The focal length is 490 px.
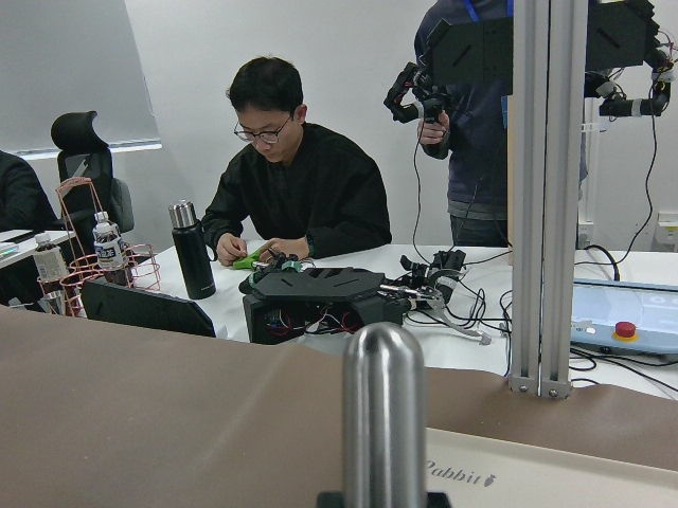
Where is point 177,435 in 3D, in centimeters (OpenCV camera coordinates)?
(-20.2, 22.8, 60.9)

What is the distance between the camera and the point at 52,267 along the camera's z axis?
116.5 centimetres

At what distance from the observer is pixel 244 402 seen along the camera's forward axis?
2.140ft

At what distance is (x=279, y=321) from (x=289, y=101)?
0.726m

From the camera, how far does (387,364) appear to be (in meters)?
0.101

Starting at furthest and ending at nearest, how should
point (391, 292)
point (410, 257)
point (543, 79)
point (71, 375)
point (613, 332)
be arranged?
point (410, 257)
point (391, 292)
point (613, 332)
point (71, 375)
point (543, 79)

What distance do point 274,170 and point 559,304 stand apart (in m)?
1.143

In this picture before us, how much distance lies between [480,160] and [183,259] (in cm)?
92.4

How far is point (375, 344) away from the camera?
0.104 m

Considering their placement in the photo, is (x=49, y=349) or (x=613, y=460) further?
(x=49, y=349)

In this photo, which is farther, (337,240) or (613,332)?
(337,240)

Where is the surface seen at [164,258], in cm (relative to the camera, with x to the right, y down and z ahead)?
(-55.3, 2.0, 154.5)

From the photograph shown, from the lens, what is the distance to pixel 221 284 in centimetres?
131.3

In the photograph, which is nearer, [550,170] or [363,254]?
[550,170]

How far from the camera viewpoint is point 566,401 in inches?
22.50

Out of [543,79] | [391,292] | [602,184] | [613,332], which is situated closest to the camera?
[543,79]

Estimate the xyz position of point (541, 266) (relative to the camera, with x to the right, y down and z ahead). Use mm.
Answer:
(219, 15, 531)

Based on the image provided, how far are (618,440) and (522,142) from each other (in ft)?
1.068

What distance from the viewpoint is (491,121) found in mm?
1443

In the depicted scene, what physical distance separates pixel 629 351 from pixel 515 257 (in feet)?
1.377

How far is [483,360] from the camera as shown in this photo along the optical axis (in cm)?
86.0

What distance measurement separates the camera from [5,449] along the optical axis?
0.625 m

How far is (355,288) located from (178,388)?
34.6 centimetres
